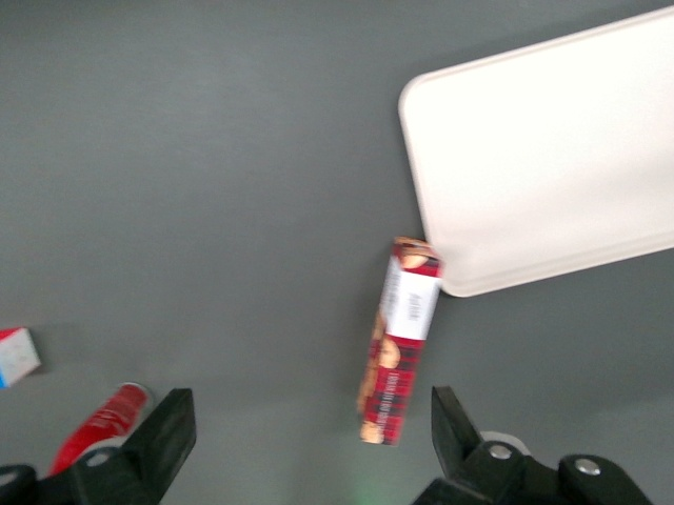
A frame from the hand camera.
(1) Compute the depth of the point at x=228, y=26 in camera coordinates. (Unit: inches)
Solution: about 17.2 in
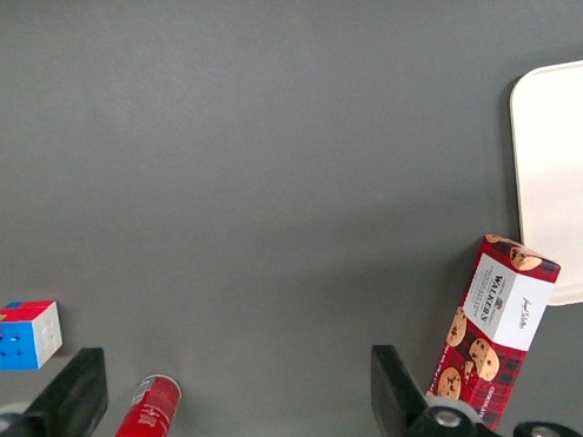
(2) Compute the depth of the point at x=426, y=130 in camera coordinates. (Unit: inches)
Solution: about 19.6 in
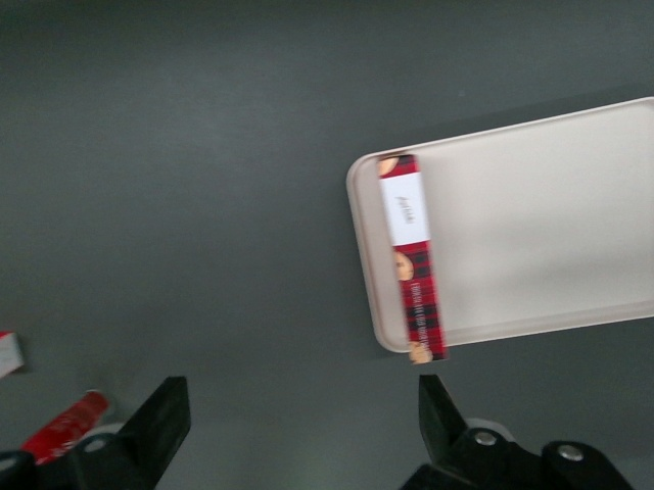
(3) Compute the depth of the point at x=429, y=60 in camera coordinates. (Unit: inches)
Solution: about 17.8 in
